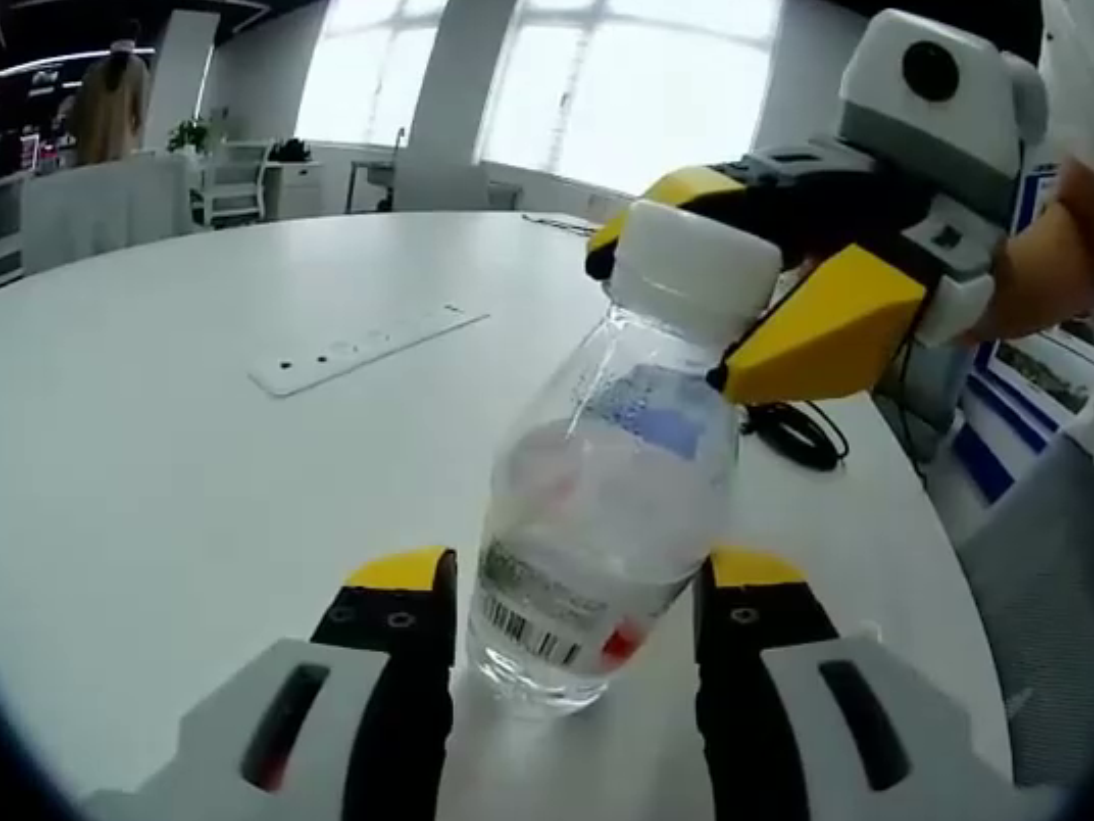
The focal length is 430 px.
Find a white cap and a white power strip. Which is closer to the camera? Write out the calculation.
White cap: at (688, 272), depth ≈ 7.0 cm
White power strip: at (288, 374), depth ≈ 28.2 cm
Depths: 7.0 < 28.2
Closer: white cap
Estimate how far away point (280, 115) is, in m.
3.186
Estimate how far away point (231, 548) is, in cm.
14.2
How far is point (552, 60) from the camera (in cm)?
232.3
